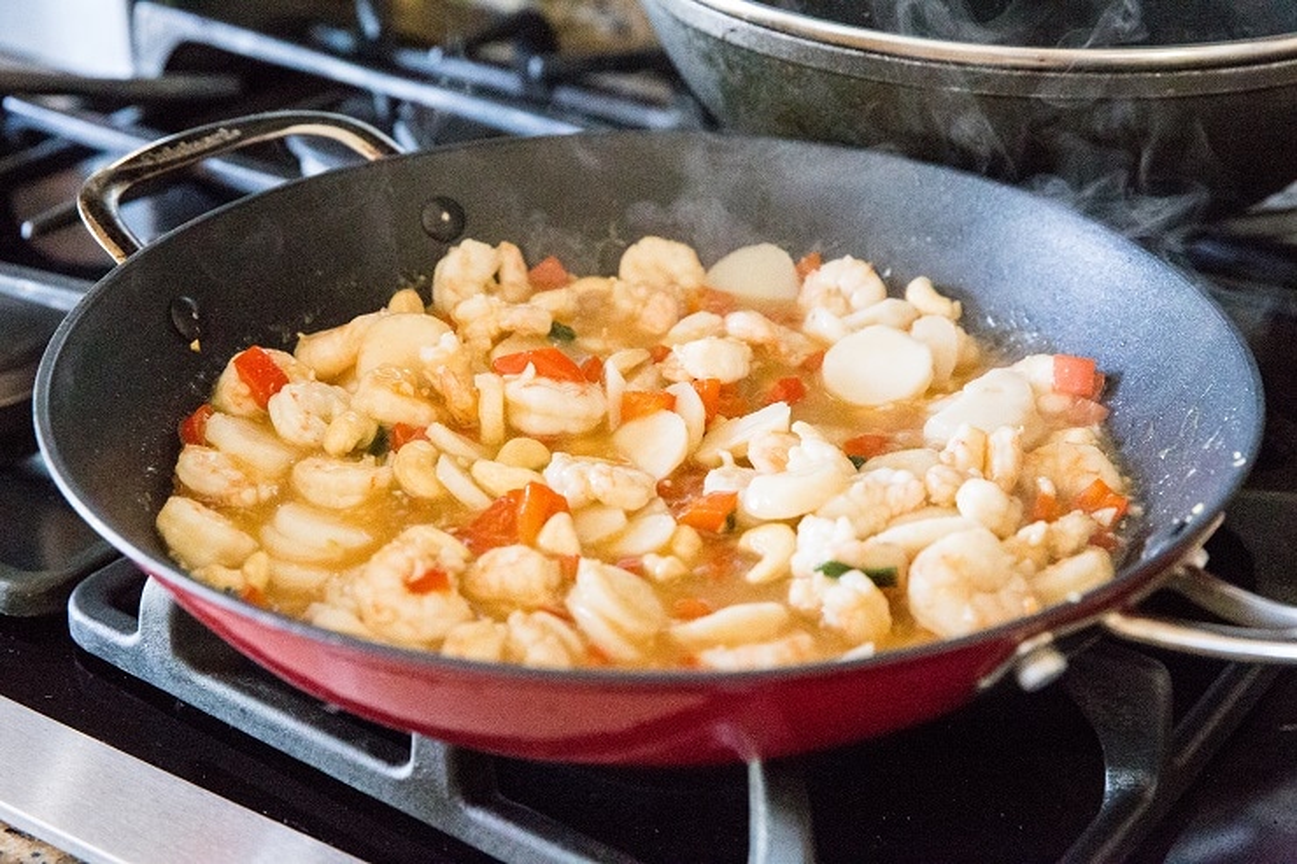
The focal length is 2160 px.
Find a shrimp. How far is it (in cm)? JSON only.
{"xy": [968, 584], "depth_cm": 59.0}
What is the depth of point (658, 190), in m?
0.811
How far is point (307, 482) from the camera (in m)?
0.672
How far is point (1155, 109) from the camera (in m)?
0.705
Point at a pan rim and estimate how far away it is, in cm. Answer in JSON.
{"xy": [402, 656], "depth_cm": 51.5}
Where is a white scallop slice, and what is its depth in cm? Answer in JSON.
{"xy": [877, 367], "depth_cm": 74.2}
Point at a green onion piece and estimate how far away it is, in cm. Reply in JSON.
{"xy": [870, 573], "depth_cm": 61.4}
